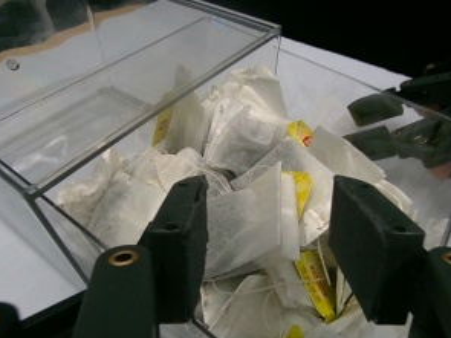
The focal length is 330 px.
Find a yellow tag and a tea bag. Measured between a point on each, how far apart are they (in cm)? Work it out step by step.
Yellow tag: pixel (309, 268), depth: about 13.3 cm
Tea bag: pixel (132, 199), depth: about 16.0 cm
Gap in the image plane: about 8.4 cm
Depth gap = 16.0 - 13.3 = 2.7 cm
Total distance = sqrt(gap in the image plane^2 + depth gap^2) = sqrt(8.4^2 + 2.7^2) = 8.8 cm
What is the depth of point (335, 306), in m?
0.129
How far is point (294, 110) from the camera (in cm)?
20.7
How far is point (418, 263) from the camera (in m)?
0.070
